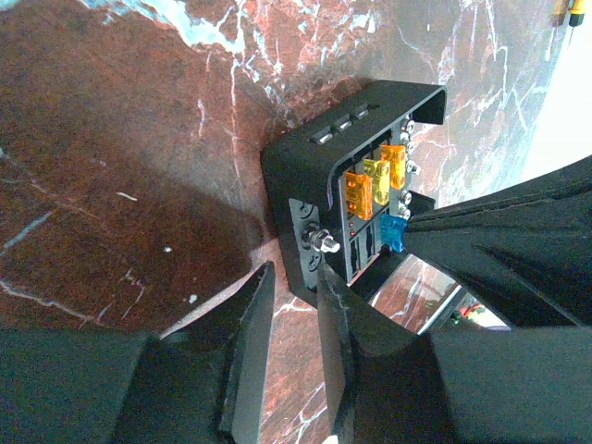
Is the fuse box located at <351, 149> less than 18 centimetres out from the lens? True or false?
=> True
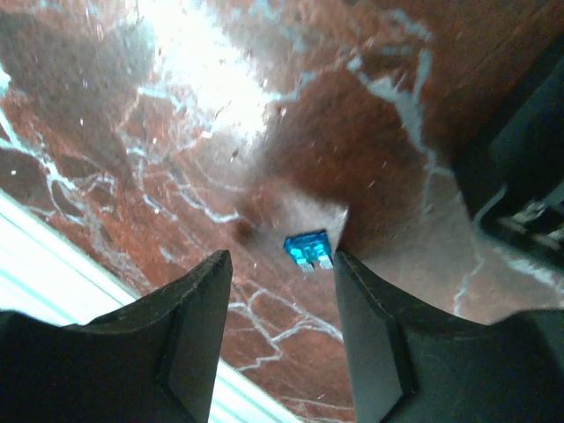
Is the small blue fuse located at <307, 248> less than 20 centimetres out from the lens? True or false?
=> True
